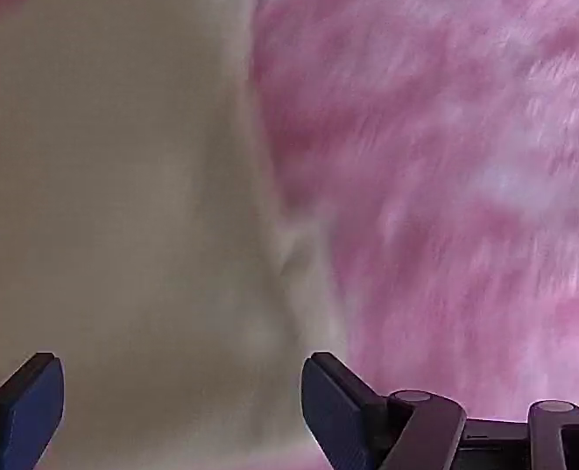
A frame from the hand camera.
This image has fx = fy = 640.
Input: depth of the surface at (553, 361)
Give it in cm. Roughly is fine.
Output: around 19 cm
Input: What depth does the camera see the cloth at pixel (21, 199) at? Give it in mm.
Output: around 259 mm
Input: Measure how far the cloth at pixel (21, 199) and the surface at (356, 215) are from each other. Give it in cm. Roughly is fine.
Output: around 14 cm
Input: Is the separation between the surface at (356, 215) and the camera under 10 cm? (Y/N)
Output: N
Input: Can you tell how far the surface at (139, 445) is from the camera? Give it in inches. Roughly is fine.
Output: around 8 in
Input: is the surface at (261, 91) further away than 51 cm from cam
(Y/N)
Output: N
